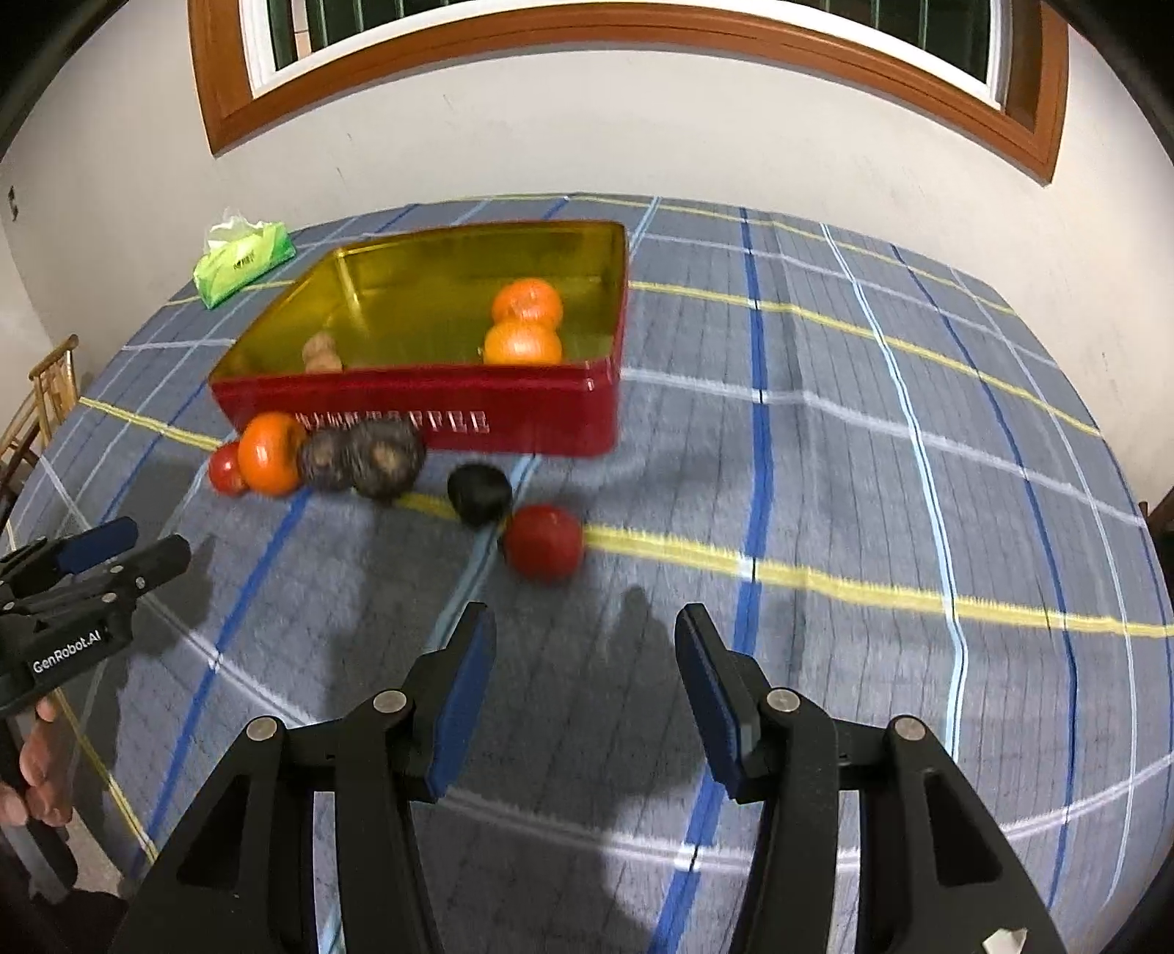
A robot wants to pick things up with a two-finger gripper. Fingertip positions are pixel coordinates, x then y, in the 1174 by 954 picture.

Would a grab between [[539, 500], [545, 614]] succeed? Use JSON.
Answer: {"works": true}

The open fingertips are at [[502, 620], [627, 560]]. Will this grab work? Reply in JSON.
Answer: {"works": false, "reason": "slips"}

